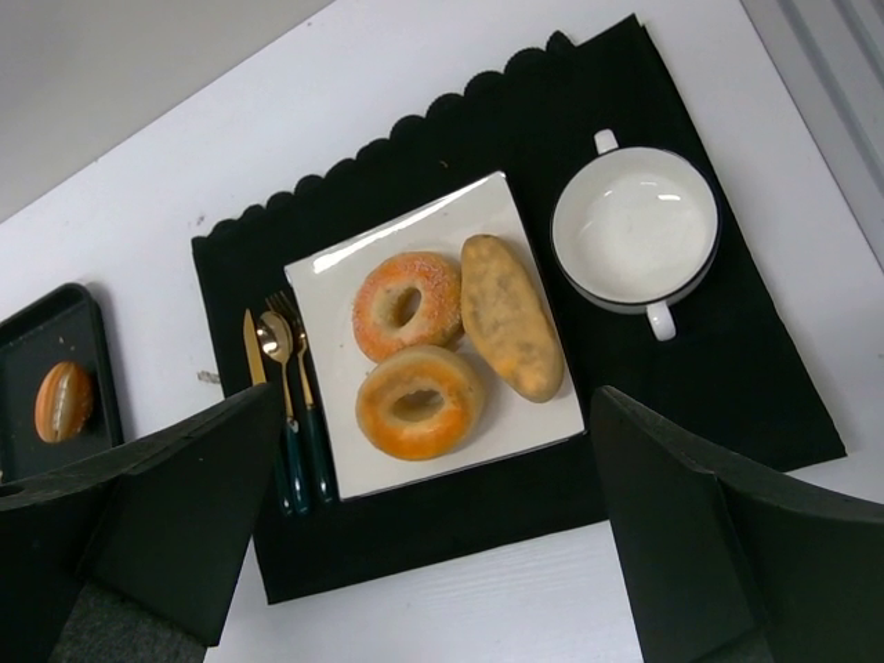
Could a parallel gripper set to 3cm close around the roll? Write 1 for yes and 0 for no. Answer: 0
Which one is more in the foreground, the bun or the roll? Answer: roll
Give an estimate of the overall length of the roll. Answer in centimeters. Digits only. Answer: 13.0
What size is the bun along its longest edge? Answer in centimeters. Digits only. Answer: 8.3
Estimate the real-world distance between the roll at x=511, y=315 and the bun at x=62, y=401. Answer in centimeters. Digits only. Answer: 49.0
